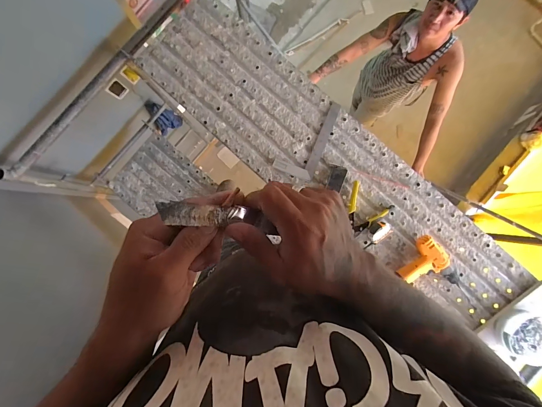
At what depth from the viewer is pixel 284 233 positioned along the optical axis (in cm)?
23.2

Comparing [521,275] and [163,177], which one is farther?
[163,177]

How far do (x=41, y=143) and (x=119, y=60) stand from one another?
1.347ft

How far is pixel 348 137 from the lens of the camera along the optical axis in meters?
0.987

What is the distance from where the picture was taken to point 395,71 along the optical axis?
1.551 meters

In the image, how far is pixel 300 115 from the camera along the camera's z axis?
99.7 centimetres

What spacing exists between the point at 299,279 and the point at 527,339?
105.3 cm

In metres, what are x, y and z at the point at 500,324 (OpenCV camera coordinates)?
(0.747, 0.392, 0.908)

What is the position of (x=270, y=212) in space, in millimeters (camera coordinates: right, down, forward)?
(-1, 8, 230)

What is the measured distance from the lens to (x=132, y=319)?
214 mm

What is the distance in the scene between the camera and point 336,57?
58.27 inches

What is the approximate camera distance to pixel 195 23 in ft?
3.291

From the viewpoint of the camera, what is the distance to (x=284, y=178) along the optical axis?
974 millimetres

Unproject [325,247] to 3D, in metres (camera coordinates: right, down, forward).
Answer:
(0.046, 0.037, 0.234)

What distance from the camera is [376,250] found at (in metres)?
0.964

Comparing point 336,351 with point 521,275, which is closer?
point 336,351

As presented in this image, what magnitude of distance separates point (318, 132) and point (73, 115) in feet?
2.922

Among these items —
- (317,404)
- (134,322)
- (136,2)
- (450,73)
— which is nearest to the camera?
(317,404)

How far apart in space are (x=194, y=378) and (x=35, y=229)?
4.251 ft

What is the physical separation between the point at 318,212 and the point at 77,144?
4.456 ft

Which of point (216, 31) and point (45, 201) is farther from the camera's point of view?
point (45, 201)

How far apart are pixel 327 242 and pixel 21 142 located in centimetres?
129.5

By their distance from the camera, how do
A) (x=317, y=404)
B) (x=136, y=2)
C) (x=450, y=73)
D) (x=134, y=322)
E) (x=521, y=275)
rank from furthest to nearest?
(x=450, y=73) > (x=136, y=2) > (x=521, y=275) > (x=134, y=322) > (x=317, y=404)
